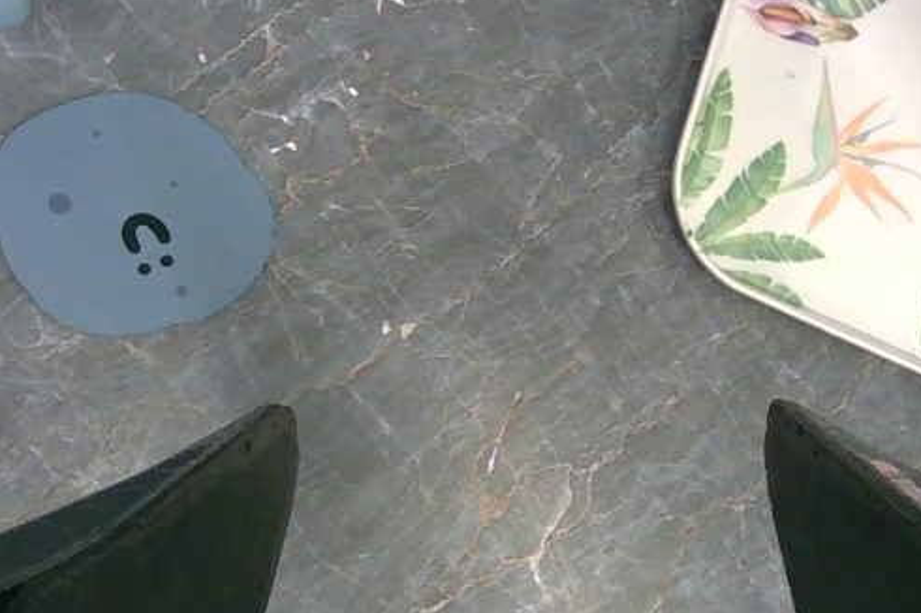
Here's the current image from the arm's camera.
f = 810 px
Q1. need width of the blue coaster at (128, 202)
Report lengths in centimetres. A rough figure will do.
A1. 8 cm

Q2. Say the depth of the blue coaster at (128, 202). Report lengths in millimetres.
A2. 273 mm

